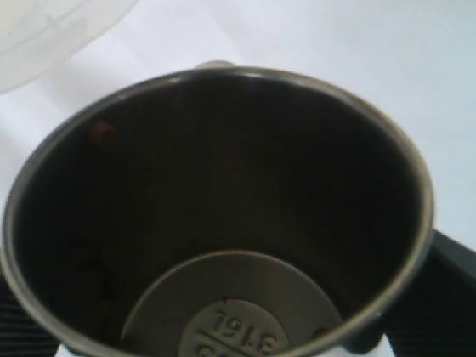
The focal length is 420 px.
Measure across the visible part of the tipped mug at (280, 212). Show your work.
Real size ≈ 8.0 cm
Opposite edges: (4, 212), (433, 212)
Size in the image = 433 − 4 = 429 px
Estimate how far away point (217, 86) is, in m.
0.111
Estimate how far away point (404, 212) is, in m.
0.084
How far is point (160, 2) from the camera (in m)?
0.375
